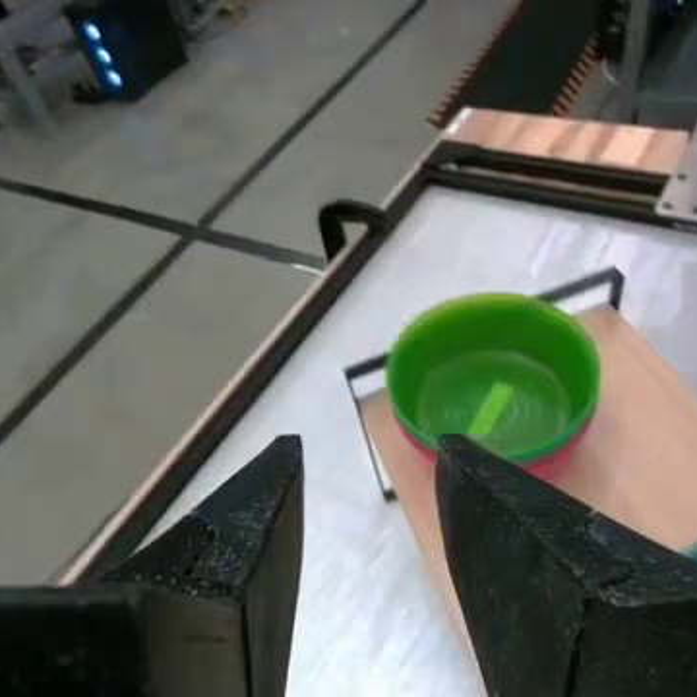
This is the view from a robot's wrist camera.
lateral correction for the red bowl located at (554, 461)	12.2 cm to the right
the green bowl located at (490, 378) sideways correction	10.3 cm to the right
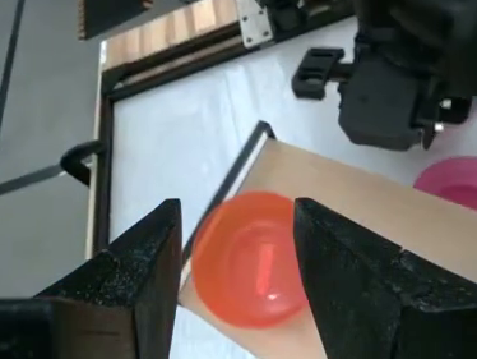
lateral correction for the red bowl located at (254, 257)	3.8 cm to the right
